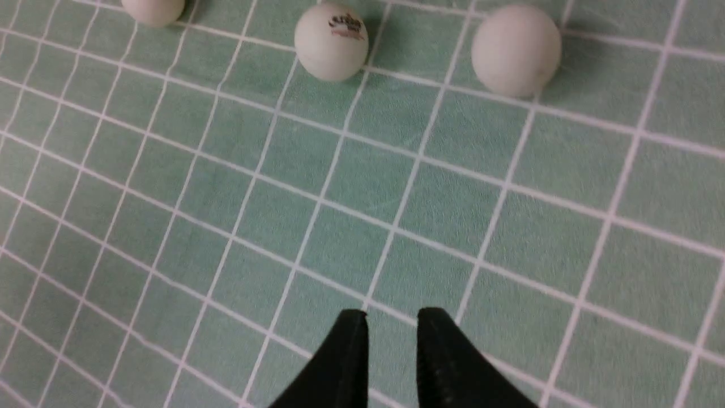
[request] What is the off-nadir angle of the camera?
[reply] 25 deg.
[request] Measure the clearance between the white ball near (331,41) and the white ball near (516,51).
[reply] 6.1 cm.
